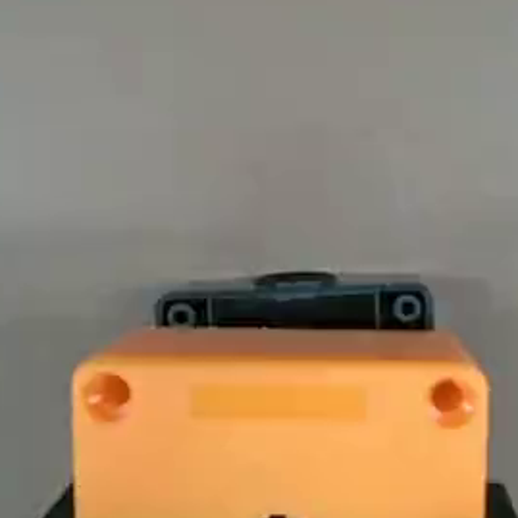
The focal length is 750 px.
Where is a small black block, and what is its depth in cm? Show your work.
Pixel: (293, 307)
Opposite edges: (160, 299), (432, 302)
Size in pixels = √((432 - 160)² + (302 - 299)²) = 272 px
Real size ≈ 6.8 cm
Distance from the camera = focal length × real size / size in pixels = 750 × 6.8 / 272 = 18.8 cm
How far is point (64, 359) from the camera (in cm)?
21.7
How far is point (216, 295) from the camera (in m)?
0.187
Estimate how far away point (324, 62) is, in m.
0.212
